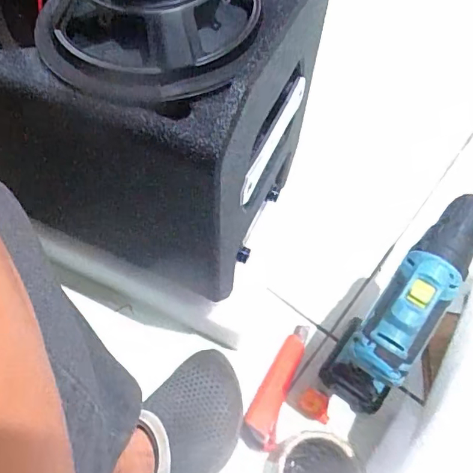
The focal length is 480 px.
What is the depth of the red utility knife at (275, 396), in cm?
56.4
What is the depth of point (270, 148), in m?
0.447
